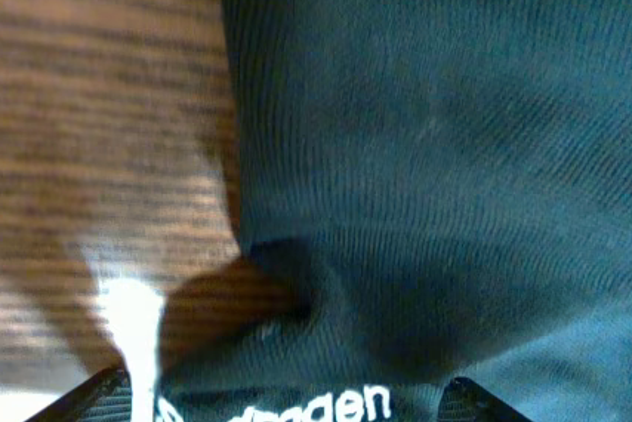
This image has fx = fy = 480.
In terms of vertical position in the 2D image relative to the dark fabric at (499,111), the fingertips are further down.
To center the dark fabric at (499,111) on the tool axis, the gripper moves 3.5 cm to the right and 5.4 cm up.
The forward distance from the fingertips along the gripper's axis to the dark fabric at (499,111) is 0.8 cm.
